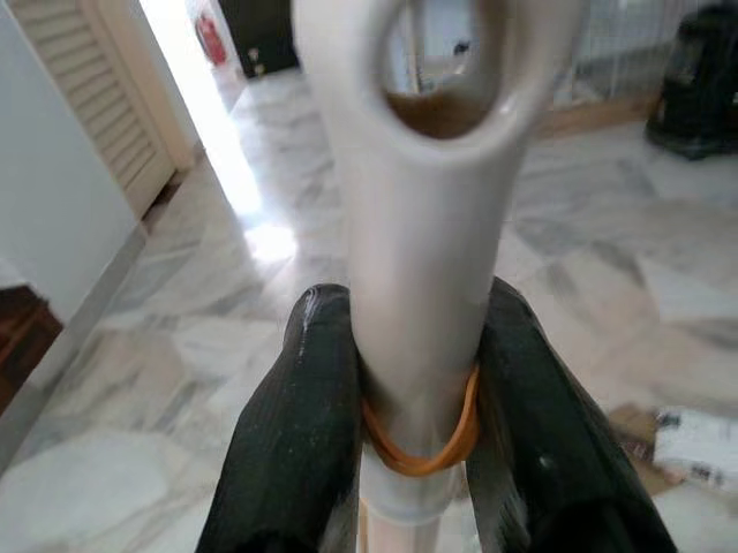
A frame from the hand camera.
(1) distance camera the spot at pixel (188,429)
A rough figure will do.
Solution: I'd estimate 108 cm.
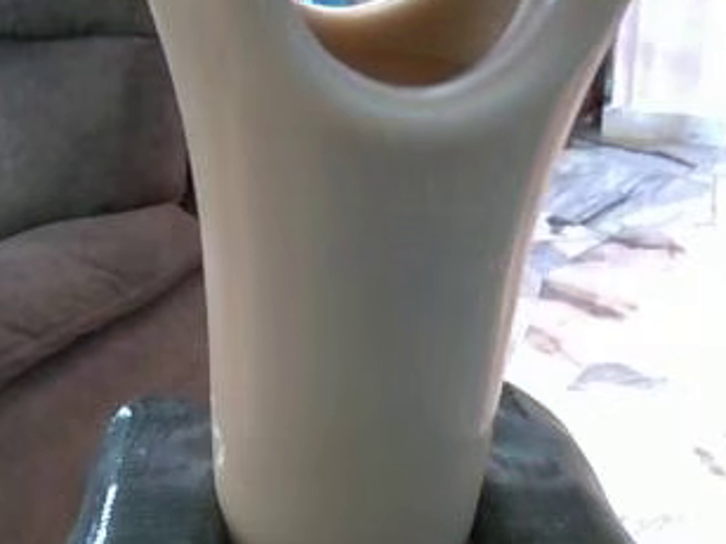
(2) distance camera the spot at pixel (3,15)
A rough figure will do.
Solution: I'd estimate 99 cm.
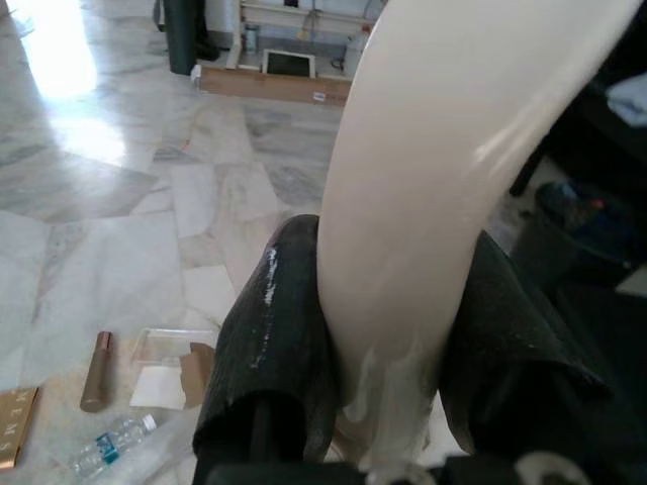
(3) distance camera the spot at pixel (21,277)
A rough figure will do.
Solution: I'd estimate 93 cm.
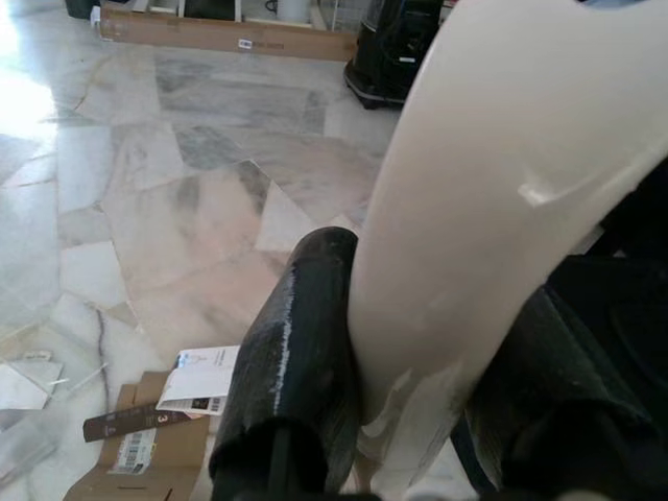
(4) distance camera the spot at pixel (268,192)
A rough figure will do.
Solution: I'd estimate 120 cm.
